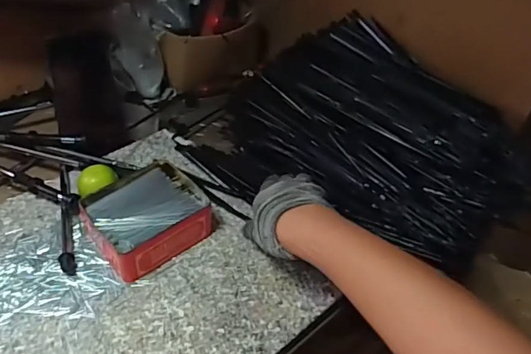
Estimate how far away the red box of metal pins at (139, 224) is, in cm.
52.6
